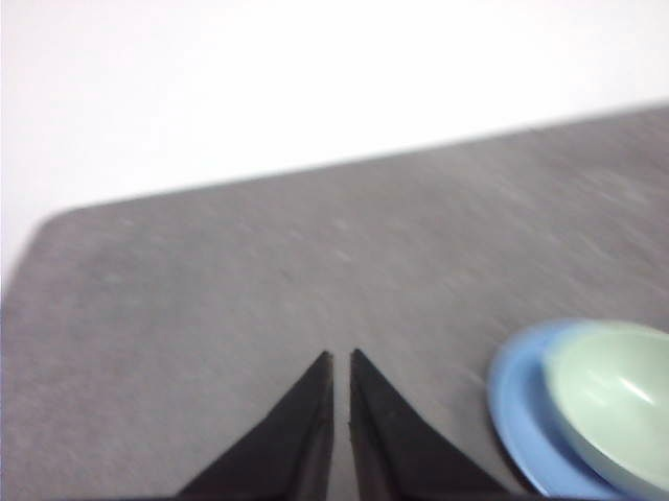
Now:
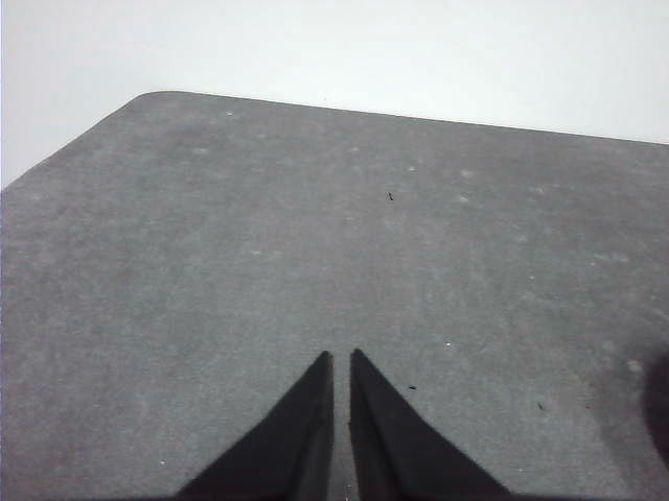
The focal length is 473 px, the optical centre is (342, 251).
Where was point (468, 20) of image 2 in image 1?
[307, 86]
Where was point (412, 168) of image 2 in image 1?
[296, 235]
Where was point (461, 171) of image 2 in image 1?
[336, 224]
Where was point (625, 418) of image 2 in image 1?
[468, 420]
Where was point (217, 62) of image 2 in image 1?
[100, 177]
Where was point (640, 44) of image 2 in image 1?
[451, 66]
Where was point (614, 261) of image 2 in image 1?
[457, 280]
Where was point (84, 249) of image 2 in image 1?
[51, 420]
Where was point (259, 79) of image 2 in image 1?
[143, 180]
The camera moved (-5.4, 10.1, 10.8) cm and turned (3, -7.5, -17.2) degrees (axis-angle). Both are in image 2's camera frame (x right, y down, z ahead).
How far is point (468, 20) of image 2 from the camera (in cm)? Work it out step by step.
Match in image 1: (307, 86)
Lens distortion: small
Corrected for the turn = (307, 86) rotated by (-3, 7.5, 17.2) degrees = (414, 118)
Parallax in y = 118 - 20 = 98 px
Pixels from centre = 118 - 251 = -133 px
Depth = (focal length * move down - pixels from centre * move ahead) / parallax = (473 * 10.1 - (-133) * 10.8) / 98 = (4777.3 - (-1436.4)) / 98 = 6213.7 / 98 = 63.4 cm
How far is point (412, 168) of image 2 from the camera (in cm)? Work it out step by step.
Match in image 1: (296, 235)
Lens distortion: small
Corrected for the turn = (296, 235) rotated by (-3, 7.5, 17.2) degrees = (360, 256)
Parallax in y = 256 - 168 = 88 px
Pixels from centre = 256 - 251 = 5 px
Depth = (focal length * move down - pixels from centre * move ahead) / parallax = (473 * 10.1 - 5 * 10.8) / 88 = (4777.3 - 54) / 88 = 4723.3 / 88 = 53.7 cm
